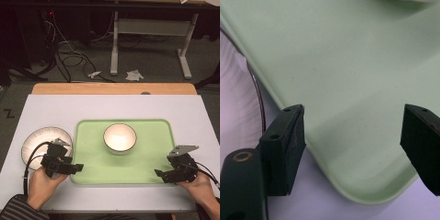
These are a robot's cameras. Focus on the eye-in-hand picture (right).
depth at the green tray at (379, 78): 16.4 centimetres
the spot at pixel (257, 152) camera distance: 7.1 centimetres
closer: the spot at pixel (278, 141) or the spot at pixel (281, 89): the spot at pixel (278, 141)
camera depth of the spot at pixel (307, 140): 13.7 centimetres
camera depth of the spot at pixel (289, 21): 15.8 centimetres
